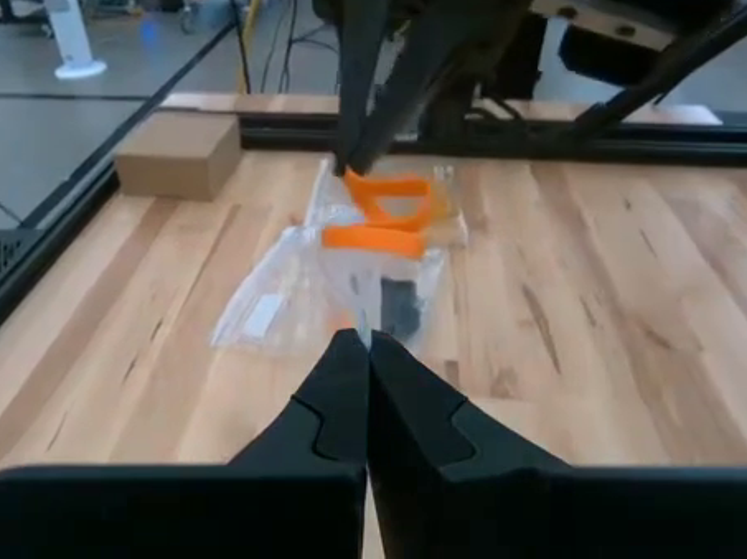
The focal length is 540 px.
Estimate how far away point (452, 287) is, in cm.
44.9
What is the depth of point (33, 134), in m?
2.596
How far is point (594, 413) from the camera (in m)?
0.346
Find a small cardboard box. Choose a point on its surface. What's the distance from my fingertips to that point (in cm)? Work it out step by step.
Where the fingertips would meet: at (365, 360), depth ≈ 11.0 cm
Small cardboard box: at (177, 157), depth ≈ 54.7 cm
Ahead = object depth - fingertip depth = 54.7 - 11.0 = 43.7 cm
Right of the fingertips ≈ -15.2 cm
Down from the fingertips ≈ -13.2 cm
Straight-line distance = √(ahead² + right² + down²) = √(43.7² + (-15.2)² + (-13.2)²) = 48.1 cm
